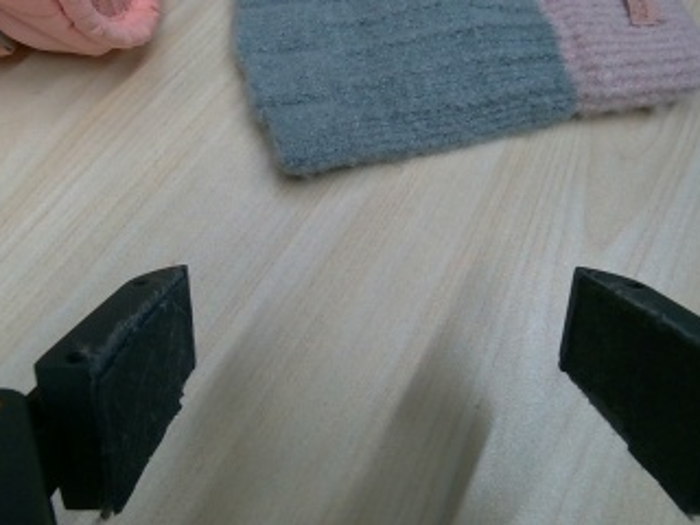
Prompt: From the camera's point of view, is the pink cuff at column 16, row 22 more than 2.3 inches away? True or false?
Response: true

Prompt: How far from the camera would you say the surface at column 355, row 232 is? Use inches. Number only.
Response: 5.4

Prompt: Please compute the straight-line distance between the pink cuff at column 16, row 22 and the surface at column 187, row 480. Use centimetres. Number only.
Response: 12.6

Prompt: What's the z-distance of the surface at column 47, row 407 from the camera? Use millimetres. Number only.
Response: 60

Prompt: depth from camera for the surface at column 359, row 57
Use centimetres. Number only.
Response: 15.0

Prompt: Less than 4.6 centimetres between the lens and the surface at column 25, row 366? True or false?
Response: false

